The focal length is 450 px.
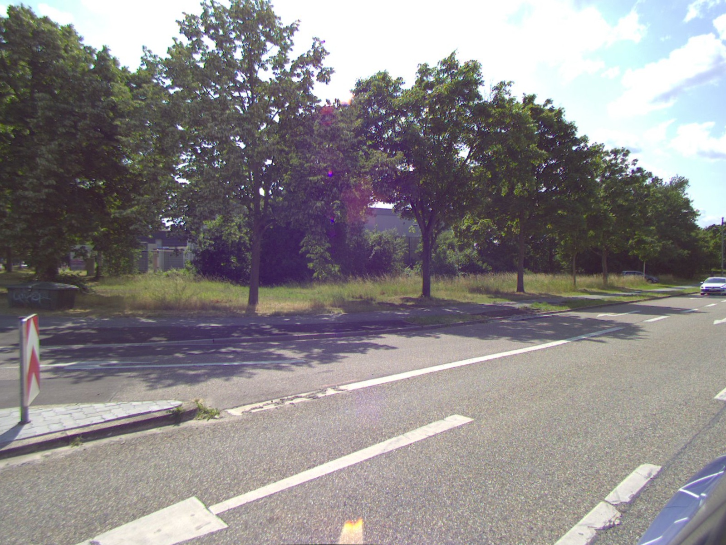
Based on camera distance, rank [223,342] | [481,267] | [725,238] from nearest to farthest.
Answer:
[223,342], [481,267], [725,238]

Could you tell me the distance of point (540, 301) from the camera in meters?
23.9

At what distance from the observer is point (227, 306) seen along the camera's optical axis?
14.9 meters

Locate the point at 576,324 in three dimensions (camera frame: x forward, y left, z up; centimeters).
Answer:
(1503, -684, -159)

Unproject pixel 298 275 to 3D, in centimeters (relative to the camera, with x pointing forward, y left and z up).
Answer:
(3573, 515, -26)

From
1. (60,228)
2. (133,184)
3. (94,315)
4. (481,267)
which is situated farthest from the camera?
(481,267)

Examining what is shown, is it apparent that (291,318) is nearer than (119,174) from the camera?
Yes

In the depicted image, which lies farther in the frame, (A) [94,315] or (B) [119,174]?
(B) [119,174]

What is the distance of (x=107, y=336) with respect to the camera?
9864 mm

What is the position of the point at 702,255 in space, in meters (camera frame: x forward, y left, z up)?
(77.50, -55.17, 2.72)

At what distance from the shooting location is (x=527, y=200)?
2690cm

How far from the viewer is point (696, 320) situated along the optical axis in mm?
16325

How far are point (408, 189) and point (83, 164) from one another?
13244 mm

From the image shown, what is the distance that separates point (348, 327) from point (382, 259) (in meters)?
32.0

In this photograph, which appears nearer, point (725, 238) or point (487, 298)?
point (487, 298)

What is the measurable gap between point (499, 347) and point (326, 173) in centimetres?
920

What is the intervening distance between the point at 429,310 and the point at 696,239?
7926cm

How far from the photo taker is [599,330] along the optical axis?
1327 cm

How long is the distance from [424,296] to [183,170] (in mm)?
12693

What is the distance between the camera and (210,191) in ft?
40.9

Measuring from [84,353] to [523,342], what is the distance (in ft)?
30.6

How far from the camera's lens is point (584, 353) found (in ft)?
30.3

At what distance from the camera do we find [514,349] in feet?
31.7
